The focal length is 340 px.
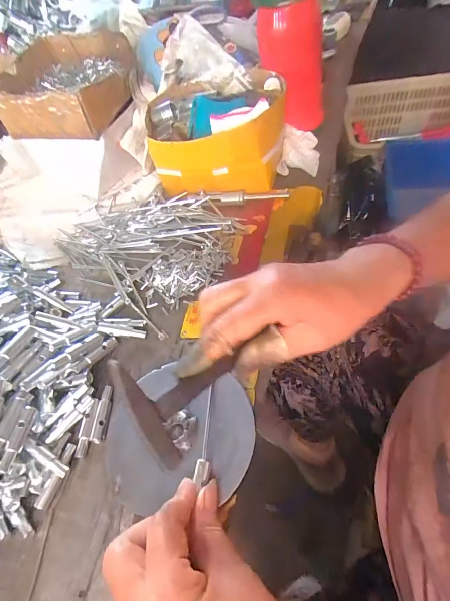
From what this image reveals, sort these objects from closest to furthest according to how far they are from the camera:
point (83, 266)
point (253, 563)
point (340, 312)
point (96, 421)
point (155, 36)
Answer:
point (340, 312) < point (96, 421) < point (83, 266) < point (155, 36) < point (253, 563)

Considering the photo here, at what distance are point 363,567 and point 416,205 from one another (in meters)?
0.86

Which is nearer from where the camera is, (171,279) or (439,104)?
(171,279)

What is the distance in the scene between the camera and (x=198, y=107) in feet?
1.42

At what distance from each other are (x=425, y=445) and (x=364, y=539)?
526 mm

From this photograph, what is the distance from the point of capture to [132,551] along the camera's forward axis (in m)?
0.20

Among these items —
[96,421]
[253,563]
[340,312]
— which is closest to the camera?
[340,312]

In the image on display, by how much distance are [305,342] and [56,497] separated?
244 millimetres

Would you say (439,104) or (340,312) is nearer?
(340,312)

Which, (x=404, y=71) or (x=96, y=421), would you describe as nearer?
(x=96, y=421)

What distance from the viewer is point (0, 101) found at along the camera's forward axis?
444 millimetres

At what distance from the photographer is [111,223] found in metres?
0.47

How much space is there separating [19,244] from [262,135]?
364 mm

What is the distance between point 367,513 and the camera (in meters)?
0.69

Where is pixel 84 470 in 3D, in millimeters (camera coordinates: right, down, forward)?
(-120, 145, 293)

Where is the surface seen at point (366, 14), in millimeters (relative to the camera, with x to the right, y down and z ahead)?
(296, -600, 715)

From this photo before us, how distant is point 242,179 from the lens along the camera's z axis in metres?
0.43

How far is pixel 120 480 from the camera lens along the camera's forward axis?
0.881ft

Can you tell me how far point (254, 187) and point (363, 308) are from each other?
26.2 cm

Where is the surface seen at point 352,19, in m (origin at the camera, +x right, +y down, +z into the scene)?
(0.258, -0.567, 0.689)

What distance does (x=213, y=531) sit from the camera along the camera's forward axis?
0.728 feet

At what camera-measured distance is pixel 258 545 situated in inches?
27.86

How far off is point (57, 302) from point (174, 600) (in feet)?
1.05
